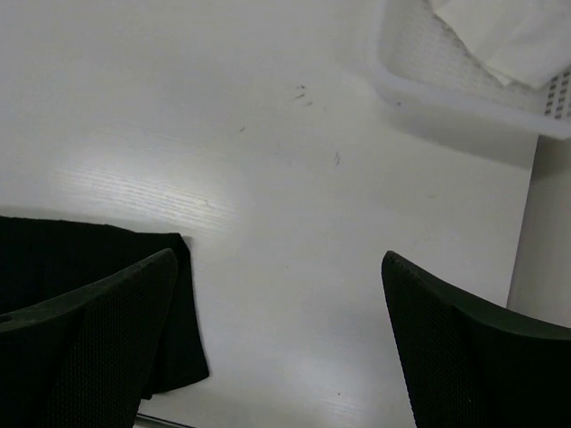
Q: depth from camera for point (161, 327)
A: roughly 13 centimetres
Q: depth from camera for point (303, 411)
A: roughly 40 centimetres
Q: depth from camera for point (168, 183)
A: roughly 42 centimetres
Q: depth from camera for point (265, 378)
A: roughly 40 centimetres
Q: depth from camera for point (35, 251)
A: roughly 39 centimetres
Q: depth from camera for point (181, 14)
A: roughly 43 centimetres
